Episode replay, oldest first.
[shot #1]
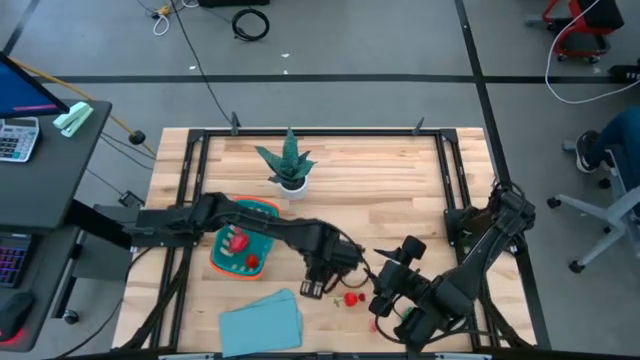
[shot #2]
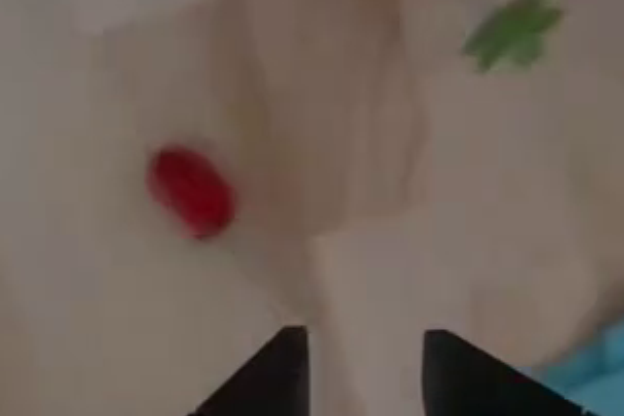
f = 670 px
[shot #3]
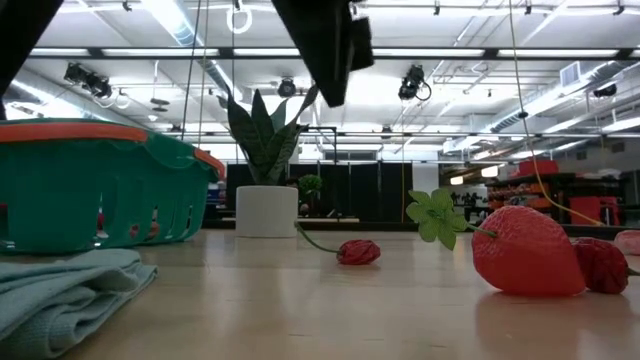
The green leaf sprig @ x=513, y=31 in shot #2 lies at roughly 8 inches from the camera.
